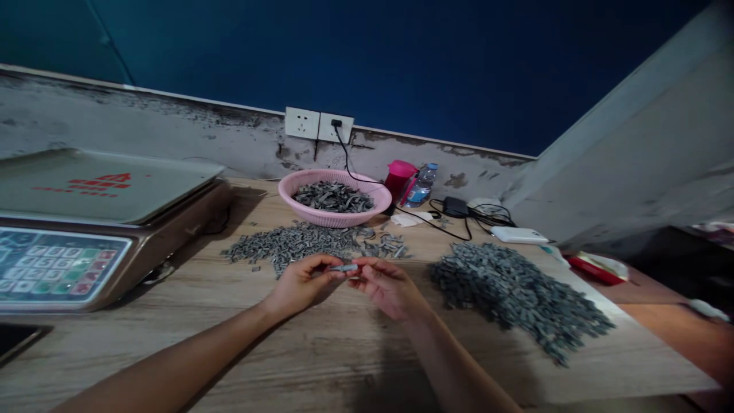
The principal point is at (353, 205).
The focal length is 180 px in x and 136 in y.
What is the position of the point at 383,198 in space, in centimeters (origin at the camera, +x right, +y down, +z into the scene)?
(8.3, -2.5, 49.4)

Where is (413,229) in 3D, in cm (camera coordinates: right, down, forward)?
(16.9, 9.1, 50.6)

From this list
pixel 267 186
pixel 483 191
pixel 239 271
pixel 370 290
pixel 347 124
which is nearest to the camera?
pixel 370 290

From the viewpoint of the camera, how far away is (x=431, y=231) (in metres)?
0.518

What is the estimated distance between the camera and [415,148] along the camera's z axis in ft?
1.810

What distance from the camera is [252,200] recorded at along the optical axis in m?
0.499

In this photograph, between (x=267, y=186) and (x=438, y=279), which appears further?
(x=267, y=186)

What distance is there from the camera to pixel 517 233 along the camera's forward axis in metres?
0.566

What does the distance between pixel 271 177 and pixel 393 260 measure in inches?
20.45

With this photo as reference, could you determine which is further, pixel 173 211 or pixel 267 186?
pixel 267 186

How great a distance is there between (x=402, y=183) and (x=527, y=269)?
0.425m

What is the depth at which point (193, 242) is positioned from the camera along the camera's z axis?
1.133 feet

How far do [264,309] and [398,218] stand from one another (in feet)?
1.318

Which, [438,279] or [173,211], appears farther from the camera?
[438,279]

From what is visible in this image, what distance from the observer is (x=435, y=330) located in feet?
0.722

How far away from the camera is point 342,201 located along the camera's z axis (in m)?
0.525

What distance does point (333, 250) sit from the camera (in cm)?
38.7

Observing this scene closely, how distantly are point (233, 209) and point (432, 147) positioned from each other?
1.979 ft

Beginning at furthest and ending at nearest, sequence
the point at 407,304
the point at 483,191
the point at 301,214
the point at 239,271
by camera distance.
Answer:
the point at 483,191 → the point at 301,214 → the point at 239,271 → the point at 407,304

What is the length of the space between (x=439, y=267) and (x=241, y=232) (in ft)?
1.451

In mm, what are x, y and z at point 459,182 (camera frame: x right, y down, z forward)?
(391, -112, 665)

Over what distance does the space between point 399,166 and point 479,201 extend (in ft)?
1.544

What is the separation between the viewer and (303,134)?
50.1 cm
